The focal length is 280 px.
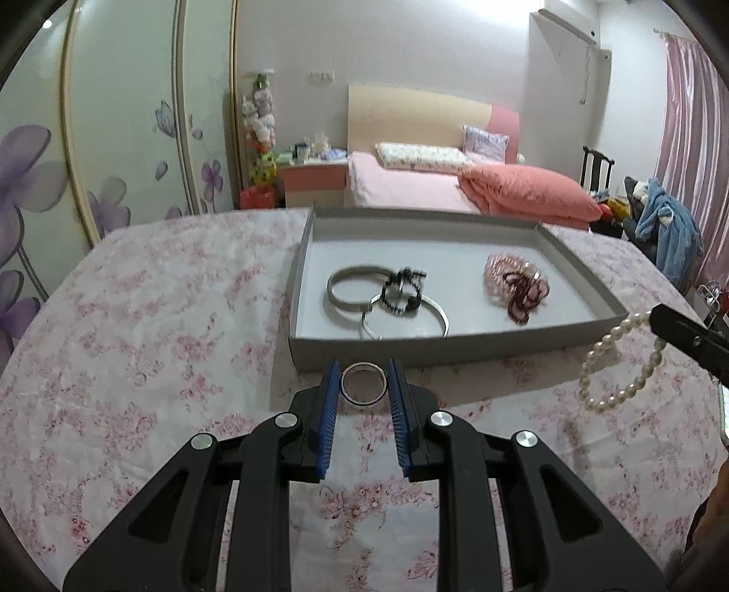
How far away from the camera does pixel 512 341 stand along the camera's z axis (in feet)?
0.607

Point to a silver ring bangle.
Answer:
[363, 384]

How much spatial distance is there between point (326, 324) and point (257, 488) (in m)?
0.174

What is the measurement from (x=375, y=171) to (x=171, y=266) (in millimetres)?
1585

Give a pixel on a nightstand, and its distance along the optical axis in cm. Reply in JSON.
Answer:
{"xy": [312, 182], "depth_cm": 185.8}

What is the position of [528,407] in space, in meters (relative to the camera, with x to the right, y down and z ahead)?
(0.119, 0.081, 0.167)

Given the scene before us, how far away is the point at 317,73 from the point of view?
1614 mm

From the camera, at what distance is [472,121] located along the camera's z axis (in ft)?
6.132

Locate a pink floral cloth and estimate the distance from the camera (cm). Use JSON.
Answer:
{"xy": [160, 342], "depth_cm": 19.4}

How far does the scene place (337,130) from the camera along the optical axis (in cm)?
192.5

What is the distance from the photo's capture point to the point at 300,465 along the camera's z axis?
0.215 ft

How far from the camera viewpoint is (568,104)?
1742 millimetres

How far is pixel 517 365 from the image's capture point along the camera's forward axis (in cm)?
19.7

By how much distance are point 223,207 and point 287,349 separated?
1.961 metres

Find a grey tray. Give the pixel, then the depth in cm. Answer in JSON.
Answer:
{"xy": [410, 349], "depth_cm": 17.7}

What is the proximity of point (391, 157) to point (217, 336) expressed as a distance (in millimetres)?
1773

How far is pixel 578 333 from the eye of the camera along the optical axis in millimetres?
194

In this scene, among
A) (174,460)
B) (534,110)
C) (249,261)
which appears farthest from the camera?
(534,110)

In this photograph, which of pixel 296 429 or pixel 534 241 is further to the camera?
pixel 534 241

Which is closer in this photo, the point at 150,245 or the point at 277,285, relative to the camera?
the point at 277,285

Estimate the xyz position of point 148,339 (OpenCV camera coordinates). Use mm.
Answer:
(-191, 39, 194)

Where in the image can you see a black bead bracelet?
[403,292]
